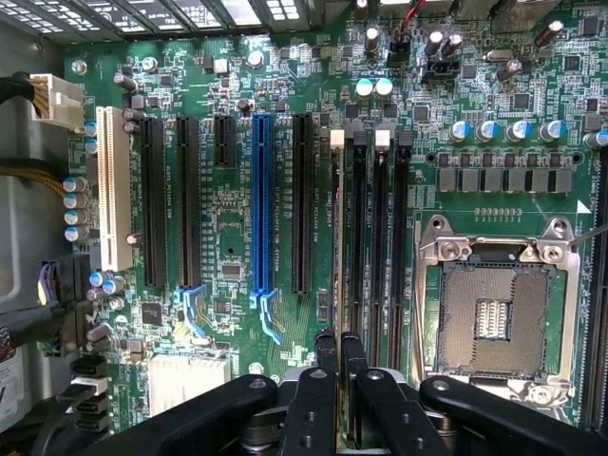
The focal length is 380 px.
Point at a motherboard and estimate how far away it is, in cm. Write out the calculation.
Pixel: (372, 176)
Edge pixels: (70, 219), (594, 211)
Apparent size = √((594 − 70)² + (219 − 211)²) = 524 px
Real size ≈ 26.8 cm
Depth = focal length × real size ÷ apparent size = 380 × 26.8 ÷ 524 = 19.4 cm
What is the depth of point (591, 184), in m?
0.17
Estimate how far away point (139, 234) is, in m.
0.20
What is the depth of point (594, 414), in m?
0.18
